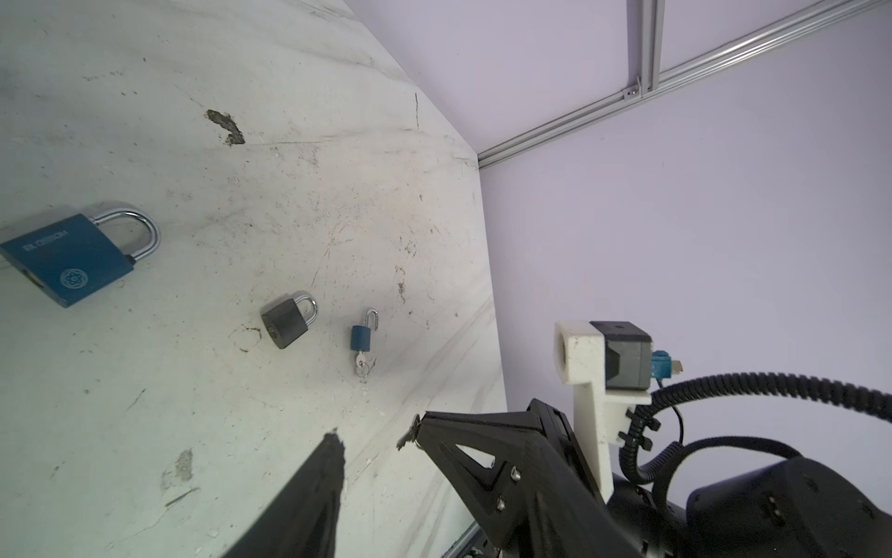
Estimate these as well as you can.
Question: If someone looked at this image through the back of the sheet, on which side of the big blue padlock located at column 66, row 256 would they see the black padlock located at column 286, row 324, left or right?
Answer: Left

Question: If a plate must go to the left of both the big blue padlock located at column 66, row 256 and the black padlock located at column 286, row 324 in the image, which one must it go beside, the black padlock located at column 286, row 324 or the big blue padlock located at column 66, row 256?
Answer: The big blue padlock

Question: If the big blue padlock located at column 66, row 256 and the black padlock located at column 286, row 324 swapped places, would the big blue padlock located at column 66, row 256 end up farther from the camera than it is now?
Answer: Yes

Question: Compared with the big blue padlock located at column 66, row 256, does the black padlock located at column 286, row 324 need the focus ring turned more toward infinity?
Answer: Yes

